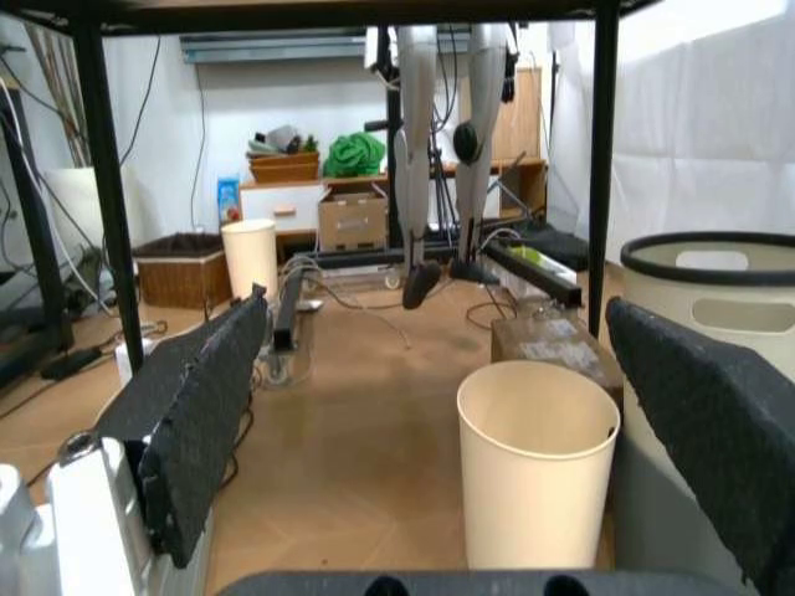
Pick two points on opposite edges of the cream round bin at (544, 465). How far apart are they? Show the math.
Actual size: about 19.3 cm
Edges: (462, 465), (610, 465)
Size in pixels = 610 - 462 = 148 px
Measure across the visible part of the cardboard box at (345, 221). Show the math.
Actual size: about 34.2 cm
Edges: (320, 222), (386, 220)
Size in pixels = sqrt((386 - 320)^2 + (222 - 220)^2) = 66 px
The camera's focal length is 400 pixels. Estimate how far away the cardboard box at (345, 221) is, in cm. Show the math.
Depth = focal length * actual size / size in pixels = 400 * 34.2 / 66 = 207.3 cm
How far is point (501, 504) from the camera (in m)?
0.53
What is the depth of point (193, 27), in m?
0.86
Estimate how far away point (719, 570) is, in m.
0.46
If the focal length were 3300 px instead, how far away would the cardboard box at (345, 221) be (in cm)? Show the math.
Depth = focal length * actual size / size in pixels = 3300 * 34.2 / 66 = 1710.0 cm
